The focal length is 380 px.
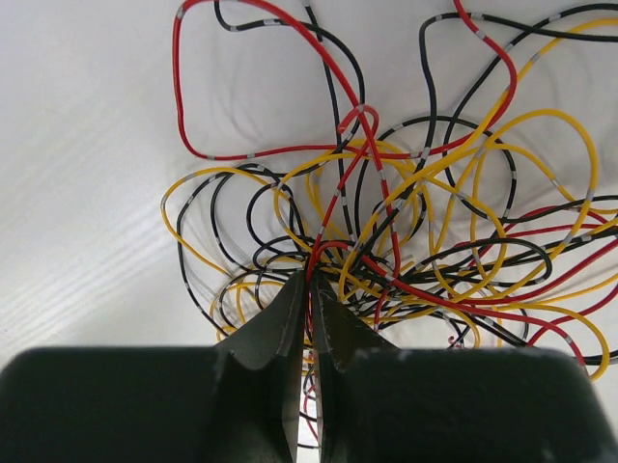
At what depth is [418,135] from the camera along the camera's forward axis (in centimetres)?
12.4

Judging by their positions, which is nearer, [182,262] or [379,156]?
[379,156]

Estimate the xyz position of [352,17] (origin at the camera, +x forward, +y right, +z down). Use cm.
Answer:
(10.9, 1.2, -6.4)

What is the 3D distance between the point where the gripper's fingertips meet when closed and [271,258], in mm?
18

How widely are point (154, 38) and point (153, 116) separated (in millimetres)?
25

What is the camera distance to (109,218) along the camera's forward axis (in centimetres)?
15.9

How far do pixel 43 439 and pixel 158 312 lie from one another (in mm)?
167

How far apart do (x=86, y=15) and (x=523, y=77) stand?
5.36 inches

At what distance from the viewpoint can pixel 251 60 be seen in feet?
0.390

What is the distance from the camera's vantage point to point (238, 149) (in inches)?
5.32

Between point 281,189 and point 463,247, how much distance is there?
6.8 centimetres

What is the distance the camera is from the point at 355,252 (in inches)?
5.56

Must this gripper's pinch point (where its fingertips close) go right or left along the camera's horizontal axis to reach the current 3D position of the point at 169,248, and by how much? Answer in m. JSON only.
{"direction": "left", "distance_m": 0.060}

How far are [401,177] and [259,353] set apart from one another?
0.274ft

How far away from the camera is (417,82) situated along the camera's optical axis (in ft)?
0.380

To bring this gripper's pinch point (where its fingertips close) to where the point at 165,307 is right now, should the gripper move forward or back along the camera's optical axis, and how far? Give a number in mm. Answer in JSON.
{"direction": "forward", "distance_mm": 34}

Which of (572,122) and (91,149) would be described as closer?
(572,122)

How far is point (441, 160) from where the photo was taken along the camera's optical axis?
0.393ft

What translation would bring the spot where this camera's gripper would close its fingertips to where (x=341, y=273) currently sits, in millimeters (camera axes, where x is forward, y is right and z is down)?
(-1, 13, -3)

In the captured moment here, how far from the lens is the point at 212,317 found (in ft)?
0.591

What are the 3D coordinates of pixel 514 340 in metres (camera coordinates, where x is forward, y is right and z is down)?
(0.155, 0.084, 0.042)

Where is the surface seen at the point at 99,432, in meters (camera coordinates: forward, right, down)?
(0.029, -0.016, 0.015)

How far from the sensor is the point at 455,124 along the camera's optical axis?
4.72 inches

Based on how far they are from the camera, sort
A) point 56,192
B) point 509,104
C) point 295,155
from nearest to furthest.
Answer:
point 509,104 → point 295,155 → point 56,192

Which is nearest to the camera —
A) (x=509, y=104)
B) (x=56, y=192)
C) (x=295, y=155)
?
(x=509, y=104)

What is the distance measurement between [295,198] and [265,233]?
0.069 ft

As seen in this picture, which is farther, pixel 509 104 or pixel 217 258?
pixel 217 258
